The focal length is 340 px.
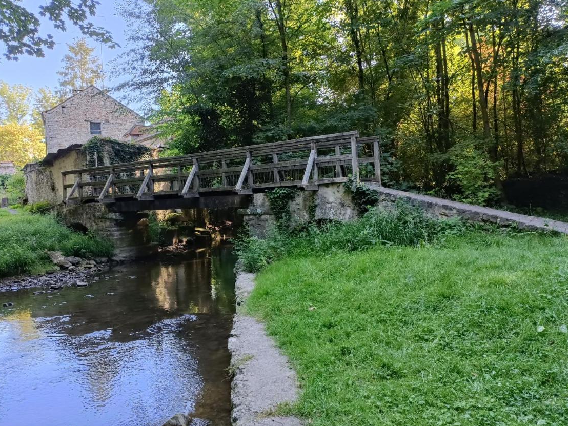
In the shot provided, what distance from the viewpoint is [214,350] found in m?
5.39

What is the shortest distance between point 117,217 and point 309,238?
8830 millimetres

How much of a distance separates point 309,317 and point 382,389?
61.2 inches

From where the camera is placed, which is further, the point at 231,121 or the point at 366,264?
the point at 231,121

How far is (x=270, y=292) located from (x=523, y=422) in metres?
3.43

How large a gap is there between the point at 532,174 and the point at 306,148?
8.76 meters

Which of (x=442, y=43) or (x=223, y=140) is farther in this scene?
(x=223, y=140)

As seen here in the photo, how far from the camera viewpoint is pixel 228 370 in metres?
4.35

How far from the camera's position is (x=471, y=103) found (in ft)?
43.6

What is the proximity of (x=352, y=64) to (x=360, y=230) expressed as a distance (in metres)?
9.62

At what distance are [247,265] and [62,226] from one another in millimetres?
10513

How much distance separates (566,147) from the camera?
9.88 metres

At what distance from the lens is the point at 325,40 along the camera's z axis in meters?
13.7

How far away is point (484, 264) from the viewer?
4.26 m

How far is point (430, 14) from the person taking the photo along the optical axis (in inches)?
384

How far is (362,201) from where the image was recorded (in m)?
7.27

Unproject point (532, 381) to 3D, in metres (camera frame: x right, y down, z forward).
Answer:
(1.67, 1.13, 2.36)

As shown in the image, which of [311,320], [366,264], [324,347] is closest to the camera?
[324,347]

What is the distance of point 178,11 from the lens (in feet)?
43.5

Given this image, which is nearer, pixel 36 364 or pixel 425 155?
pixel 36 364

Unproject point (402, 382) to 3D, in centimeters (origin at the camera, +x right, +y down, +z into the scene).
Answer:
(88, 125, 257)

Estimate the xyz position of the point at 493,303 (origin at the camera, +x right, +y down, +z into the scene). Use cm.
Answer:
(201, 87, 335)

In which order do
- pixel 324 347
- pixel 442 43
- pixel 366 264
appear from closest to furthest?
pixel 324 347 < pixel 366 264 < pixel 442 43
